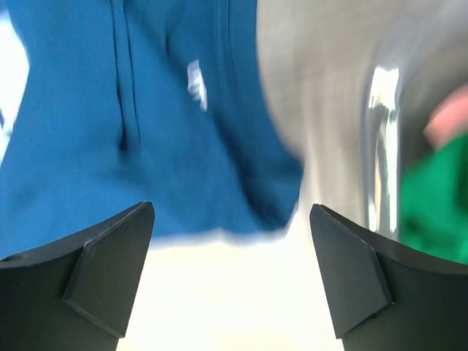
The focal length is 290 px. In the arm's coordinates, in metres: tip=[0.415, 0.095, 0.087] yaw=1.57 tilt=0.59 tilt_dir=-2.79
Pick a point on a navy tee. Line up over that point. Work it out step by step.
Navy tee: pixel (143, 107)
Where the gripper would land: (251, 170)
Gap right in the picture ≈ -0.082 m
Gap up in the picture ≈ 0.044 m
Picture right, in the arm's axes = (cos(yaw), sin(yaw)) = (cos(1.57), sin(1.57)) = (0.001, 1.000)
Picture up, in the arm's axes = (-sin(yaw), cos(yaw)) = (-1.000, 0.001)
Move = gap right × picture right + gap up × picture up = -0.082 × (0.001, 1.000) + 0.044 × (-1.000, 0.001) = (-0.044, -0.082) m
New position = tip + move = (0.415, 0.095) + (-0.044, -0.082) = (0.371, 0.013) m
Length of the move = √((-0.044)² + (-0.082)²) = 0.093 m
Lined up before moving (within 0.02 m)? 0.093 ≥ 0.02, so no
